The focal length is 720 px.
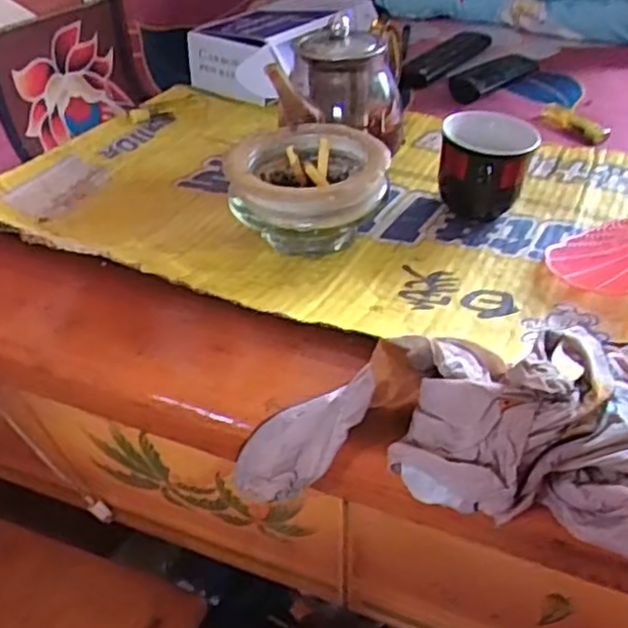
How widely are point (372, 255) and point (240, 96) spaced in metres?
0.304

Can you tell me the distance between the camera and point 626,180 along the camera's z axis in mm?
602

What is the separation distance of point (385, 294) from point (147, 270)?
155 millimetres

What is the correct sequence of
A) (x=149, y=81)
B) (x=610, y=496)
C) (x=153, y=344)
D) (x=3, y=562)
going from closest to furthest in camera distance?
(x=610, y=496) → (x=153, y=344) → (x=3, y=562) → (x=149, y=81)

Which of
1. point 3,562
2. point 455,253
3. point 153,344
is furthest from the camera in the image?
point 3,562

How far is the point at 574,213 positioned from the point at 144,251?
327 millimetres

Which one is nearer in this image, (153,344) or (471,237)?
(153,344)

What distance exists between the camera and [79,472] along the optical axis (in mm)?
527

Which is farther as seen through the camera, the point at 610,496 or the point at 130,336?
the point at 130,336

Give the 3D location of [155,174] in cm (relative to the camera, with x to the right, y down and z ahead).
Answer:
(-13.2, -11.7, 61.0)

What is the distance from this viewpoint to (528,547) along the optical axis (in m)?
0.332

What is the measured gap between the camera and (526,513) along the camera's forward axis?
0.327 metres

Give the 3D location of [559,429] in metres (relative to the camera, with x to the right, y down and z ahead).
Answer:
(0.102, 0.048, 0.298)

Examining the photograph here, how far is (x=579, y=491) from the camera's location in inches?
11.78

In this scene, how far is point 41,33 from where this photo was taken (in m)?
0.604

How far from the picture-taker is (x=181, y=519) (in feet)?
1.664

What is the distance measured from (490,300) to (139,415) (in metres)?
0.230

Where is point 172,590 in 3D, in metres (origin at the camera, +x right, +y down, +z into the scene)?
(-0.106, 0.206, 0.538)

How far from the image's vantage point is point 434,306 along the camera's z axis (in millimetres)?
456

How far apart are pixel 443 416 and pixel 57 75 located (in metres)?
0.485

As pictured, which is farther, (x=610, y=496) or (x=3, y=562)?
(x=3, y=562)

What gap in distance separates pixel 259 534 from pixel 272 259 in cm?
18.6

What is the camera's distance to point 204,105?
2.394ft
